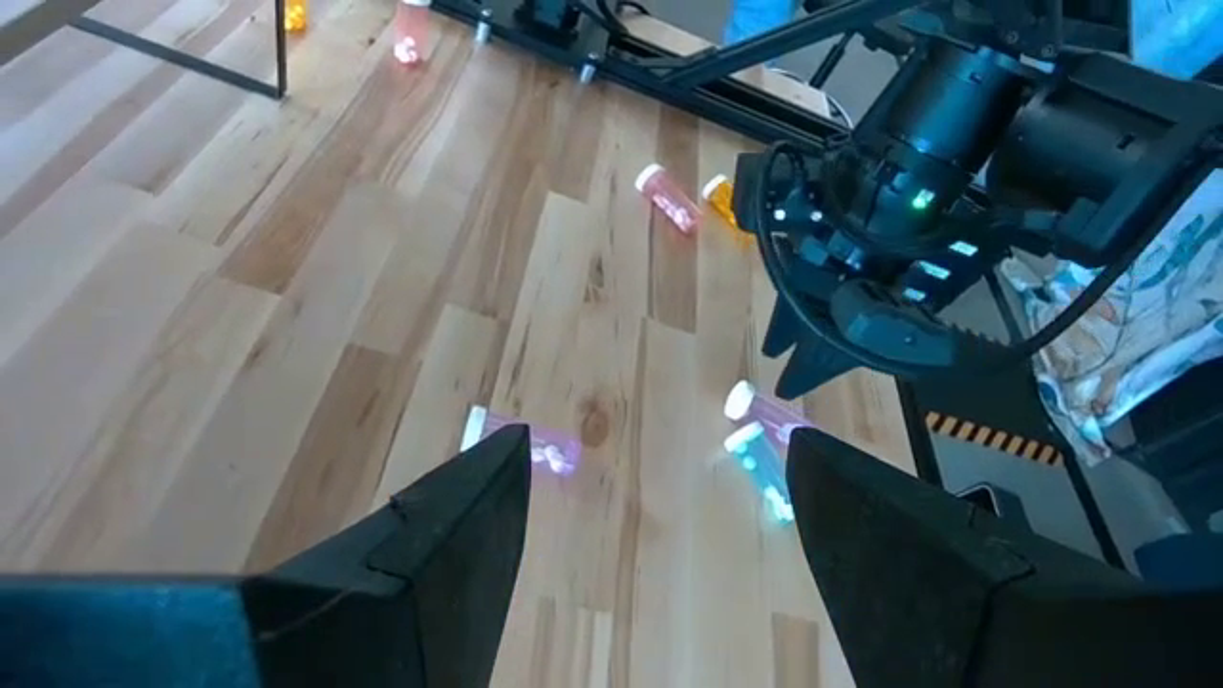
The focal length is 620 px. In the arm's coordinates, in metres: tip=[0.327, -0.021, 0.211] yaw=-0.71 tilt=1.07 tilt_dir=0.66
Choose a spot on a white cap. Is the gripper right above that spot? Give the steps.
White cap: at (740, 394)
Spot straight below the gripper: below the picture
Offset right in the picture: about 0.153 m
Offset up in the picture: about 0.189 m
Picture right, in the arm's axes = (cos(yaw), sin(yaw)) = (cos(-0.71), sin(-0.71)) = (0.758, -0.652)
Picture up, in the arm's axes = (-sin(yaw), cos(yaw)) = (0.652, 0.758)
Move = offset right * picture right + offset up * picture up = 0.153 * (0.758, -0.652) + 0.189 * (0.652, 0.758) = (0.239, 0.044) m
Target = tip + move = (0.327, -0.021) + (0.239, 0.044) = (0.566, 0.023) m
Length of the move = sqrt(0.239^2 + 0.044^2) = 0.243 m
Lined up (within 0.02 m)? 0.243 >= 0.02, so no
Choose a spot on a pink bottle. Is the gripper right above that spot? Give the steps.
Pink bottle: at (656, 184)
Spot straight below the gripper: below the picture
Offset right in the picture: about 0.094 m
Offset up in the picture: about 0.384 m
Picture right, in the arm's axes = (cos(yaw), sin(yaw)) = (cos(-0.71), sin(-0.71)) = (0.758, -0.652)
Picture up, in the arm's axes = (-sin(yaw), cos(yaw)) = (0.652, 0.758)
Move = offset right * picture right + offset up * picture up = 0.094 * (0.758, -0.652) + 0.384 * (0.652, 0.758) = (0.322, 0.230) m
Target = tip + move = (0.327, -0.021) + (0.322, 0.230) = (0.649, 0.209) m
Length of the move = sqrt(0.322^2 + 0.230^2) = 0.396 m
Lined up (within 0.02 m)? 0.396 >= 0.02, so no
